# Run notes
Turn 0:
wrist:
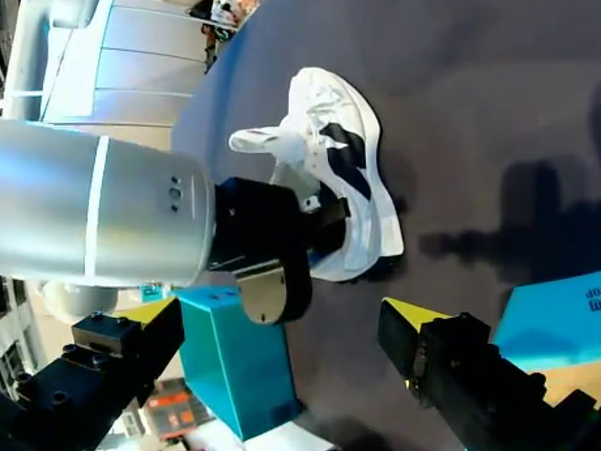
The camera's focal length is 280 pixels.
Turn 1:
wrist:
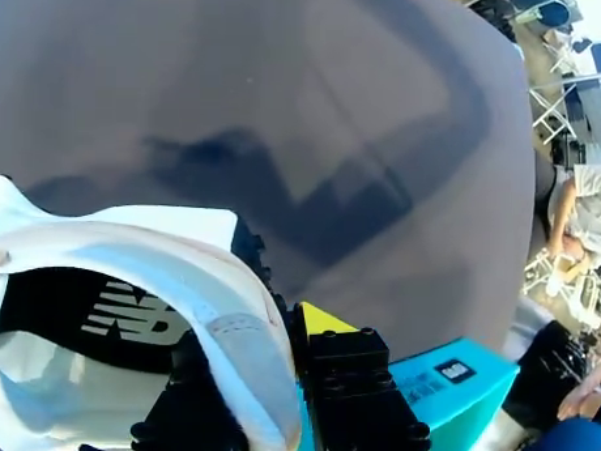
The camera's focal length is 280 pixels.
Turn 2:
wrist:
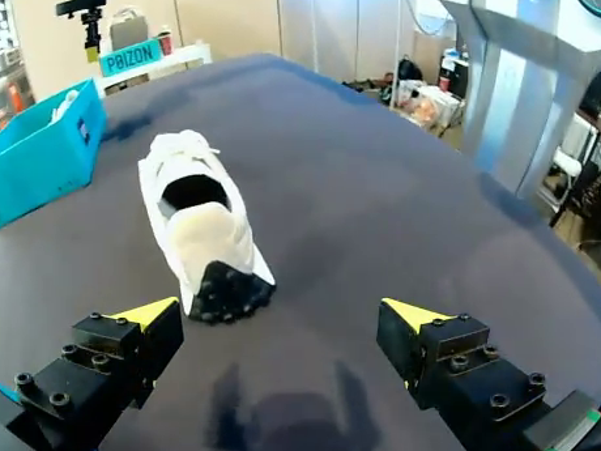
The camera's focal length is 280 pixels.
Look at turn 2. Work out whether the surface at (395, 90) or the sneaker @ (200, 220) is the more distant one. The surface at (395, 90), by depth.
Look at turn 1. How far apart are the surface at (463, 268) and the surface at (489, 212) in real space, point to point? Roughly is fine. Around 0.11 meters, point to point.
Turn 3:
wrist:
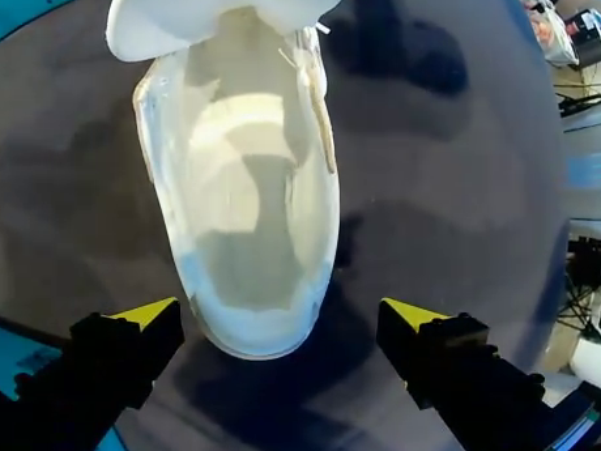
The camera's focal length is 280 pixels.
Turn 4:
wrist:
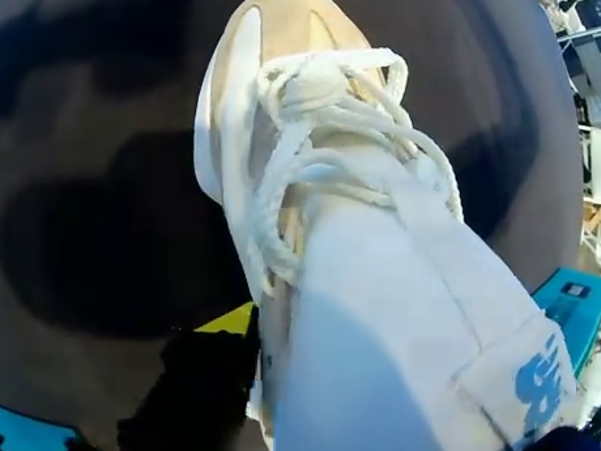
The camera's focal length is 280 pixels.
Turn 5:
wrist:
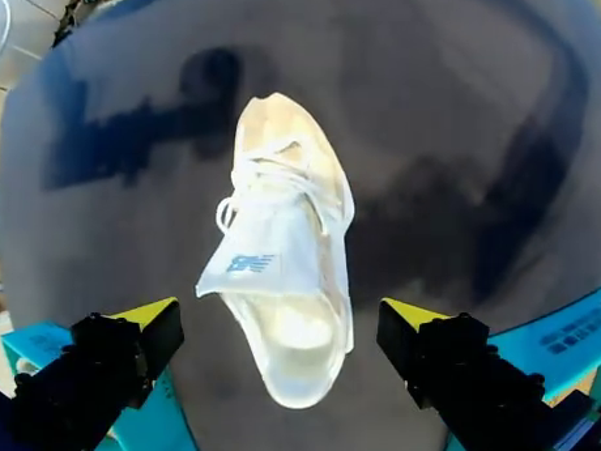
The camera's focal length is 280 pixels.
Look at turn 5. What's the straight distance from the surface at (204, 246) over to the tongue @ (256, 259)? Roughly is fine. I'd say 0.19 meters.
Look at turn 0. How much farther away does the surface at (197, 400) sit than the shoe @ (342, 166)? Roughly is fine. Depth difference is 3.24 meters.
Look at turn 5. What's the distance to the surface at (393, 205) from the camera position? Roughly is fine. Its depth is about 0.28 meters.
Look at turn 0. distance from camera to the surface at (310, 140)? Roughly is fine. The surface at (310, 140) sits about 0.29 meters away.
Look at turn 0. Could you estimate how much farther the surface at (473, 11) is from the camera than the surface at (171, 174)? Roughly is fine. Roughly 0.05 meters farther from the camera.
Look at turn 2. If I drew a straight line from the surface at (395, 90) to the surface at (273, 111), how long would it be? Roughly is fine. That's roughly 2.01 meters.
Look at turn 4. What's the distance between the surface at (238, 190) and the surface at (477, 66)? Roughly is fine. ~0.30 meters
